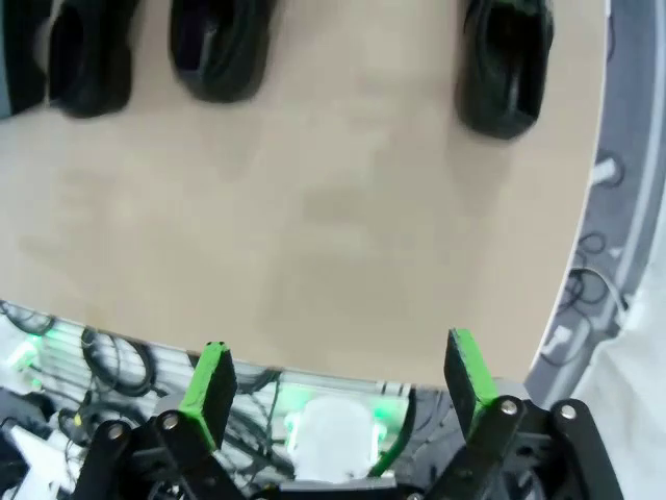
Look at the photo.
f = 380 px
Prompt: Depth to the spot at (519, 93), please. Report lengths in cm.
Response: 24.0 centimeters

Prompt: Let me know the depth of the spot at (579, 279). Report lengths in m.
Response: 1.286 meters

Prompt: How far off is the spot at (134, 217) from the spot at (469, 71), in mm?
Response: 385 millimeters

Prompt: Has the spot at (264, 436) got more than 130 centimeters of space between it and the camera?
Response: no

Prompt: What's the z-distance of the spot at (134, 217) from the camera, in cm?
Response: 40.3 centimeters

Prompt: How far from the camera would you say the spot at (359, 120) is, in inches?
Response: 13.6 inches

